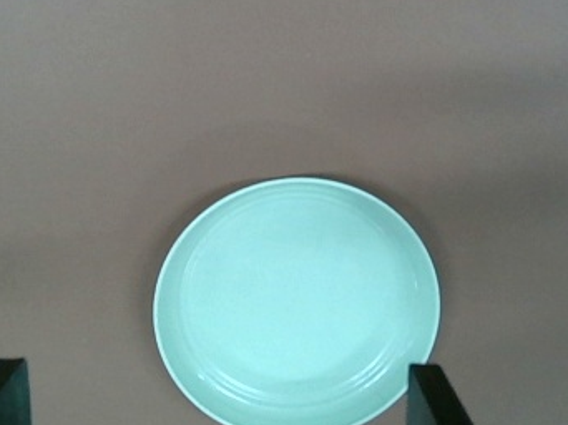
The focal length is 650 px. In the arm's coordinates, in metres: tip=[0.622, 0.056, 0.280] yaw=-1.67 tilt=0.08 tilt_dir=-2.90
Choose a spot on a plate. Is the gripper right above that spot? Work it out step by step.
Plate: pixel (298, 306)
Going straight down, the gripper lands at: (235, 153)
Offset right in the picture ≈ 0.043 m
Offset up in the picture ≈ -0.113 m
Picture right, in the arm's axes = (cos(yaw), sin(yaw)) = (cos(-1.67), sin(-1.67)) = (-0.099, -0.995)
Picture up, in the arm's axes = (-sin(yaw), cos(yaw)) = (0.995, -0.099)
Move = offset right · picture right + offset up · picture up = 0.043 · (-0.099, -0.995) + (-0.113) · (0.995, -0.099) = (-0.117, -0.032) m
Target = tip + move = (0.622, 0.056) + (-0.117, -0.032) = (0.505, 0.024) m
Length of the move = √((-0.117)² + (-0.032)²) = 0.121 m
Lined up (within 0.02 m)? 0.121 ≥ 0.02, so no
